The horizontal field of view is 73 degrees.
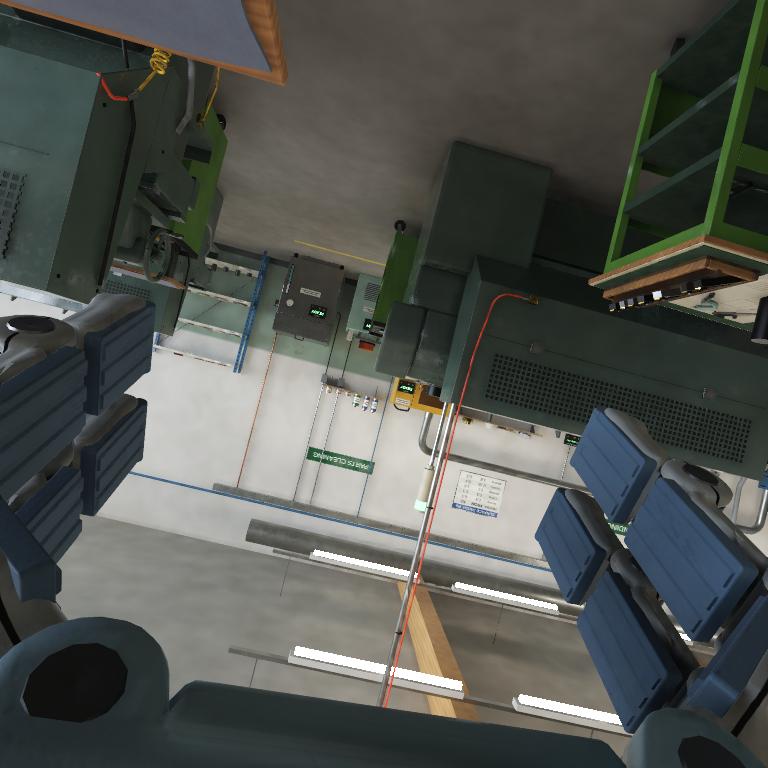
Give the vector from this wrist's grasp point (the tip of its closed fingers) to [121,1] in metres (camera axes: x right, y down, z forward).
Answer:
(-0.268, -0.411, 0.393)

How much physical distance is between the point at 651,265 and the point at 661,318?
1348mm

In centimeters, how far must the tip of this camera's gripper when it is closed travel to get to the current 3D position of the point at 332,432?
673.7

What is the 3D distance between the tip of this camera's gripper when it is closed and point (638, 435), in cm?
7.1

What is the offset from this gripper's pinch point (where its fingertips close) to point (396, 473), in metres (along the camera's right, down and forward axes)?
(0.170, 1.169, 6.734)

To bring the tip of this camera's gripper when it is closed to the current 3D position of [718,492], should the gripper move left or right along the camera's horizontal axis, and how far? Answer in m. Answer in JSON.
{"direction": "right", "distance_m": 0.078}

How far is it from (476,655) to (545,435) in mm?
2952

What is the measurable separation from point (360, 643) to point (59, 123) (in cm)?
486.6

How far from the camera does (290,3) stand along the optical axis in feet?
6.677

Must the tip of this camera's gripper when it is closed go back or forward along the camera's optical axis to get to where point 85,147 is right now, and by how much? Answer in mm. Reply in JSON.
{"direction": "forward", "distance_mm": 1229}

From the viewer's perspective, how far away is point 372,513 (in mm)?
6856

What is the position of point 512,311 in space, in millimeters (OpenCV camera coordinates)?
(605, -341, 2450)

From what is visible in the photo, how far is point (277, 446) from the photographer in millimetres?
6770

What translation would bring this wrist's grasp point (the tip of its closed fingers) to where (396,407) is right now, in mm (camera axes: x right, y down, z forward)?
(168, 293, 6640)

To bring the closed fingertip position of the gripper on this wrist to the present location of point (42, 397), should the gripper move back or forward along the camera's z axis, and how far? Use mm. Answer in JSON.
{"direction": "back", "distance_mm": 60}

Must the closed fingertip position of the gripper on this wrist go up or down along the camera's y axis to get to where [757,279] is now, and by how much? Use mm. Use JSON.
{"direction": "up", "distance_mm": 275}

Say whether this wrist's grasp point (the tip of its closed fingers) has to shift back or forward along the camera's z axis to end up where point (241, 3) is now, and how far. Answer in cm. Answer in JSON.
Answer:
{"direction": "forward", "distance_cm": 34.9}

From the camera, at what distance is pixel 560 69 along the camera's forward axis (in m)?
2.023

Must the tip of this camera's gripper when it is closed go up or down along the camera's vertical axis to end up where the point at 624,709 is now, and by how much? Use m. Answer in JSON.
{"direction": "down", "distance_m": 0.055}

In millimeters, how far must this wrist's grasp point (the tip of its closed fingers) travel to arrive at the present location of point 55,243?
1539
